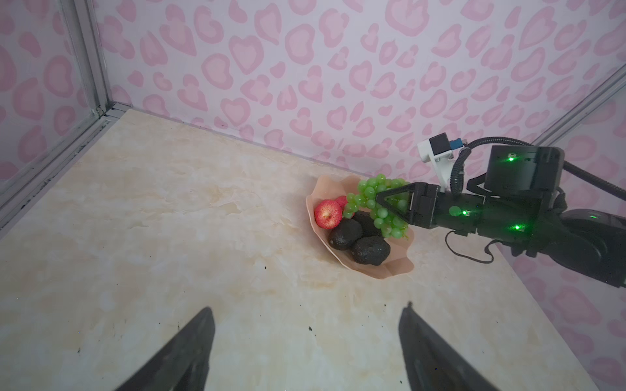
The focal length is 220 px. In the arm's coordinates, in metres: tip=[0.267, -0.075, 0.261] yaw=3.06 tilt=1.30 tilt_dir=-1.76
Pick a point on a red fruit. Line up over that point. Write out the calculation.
Red fruit: pixel (328, 213)
Where the gripper would land: below the image
Error right in the image ≈ 0.127 m
Error up in the image ≈ 0.259 m
Image right, in the arm's axes = (cos(yaw), sin(yaw)) = (cos(3.06), sin(3.06)) = (-0.997, 0.082)
Image up, in the arm's axes = (-sin(yaw), cos(yaw)) = (-0.082, -0.997)
Move = error right × image right + error up × image up = 0.127 × (-0.997, 0.082) + 0.259 × (-0.082, -0.997) = (-0.148, -0.248) m
New position = tip + move = (0.267, -0.075) + (-0.148, -0.248) = (0.119, -0.323) m
Length of the move = √((-0.148)² + (-0.248)²) = 0.289 m
Lined up to begin with (within 0.02 m)? 0.289 ≥ 0.02, so no
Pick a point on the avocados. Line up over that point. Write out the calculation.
Avocados: pixel (371, 250)
Where the gripper would land: below the image
Error right in the image ≈ 0.214 m
Error up in the image ≈ 0.202 m
Image right, in the arm's axes = (cos(yaw), sin(yaw)) = (cos(3.06), sin(3.06)) = (-0.997, 0.082)
Image up, in the arm's axes = (-sin(yaw), cos(yaw)) = (-0.082, -0.997)
Move = error right × image right + error up × image up = 0.214 × (-0.997, 0.082) + 0.202 × (-0.082, -0.997) = (-0.230, -0.184) m
New position = tip + move = (0.267, -0.075) + (-0.230, -0.184) = (0.037, -0.259) m
Length of the move = √((-0.230)² + (-0.184)²) = 0.295 m
Lined up to begin with (within 0.02 m)? 0.295 ≥ 0.02, so no
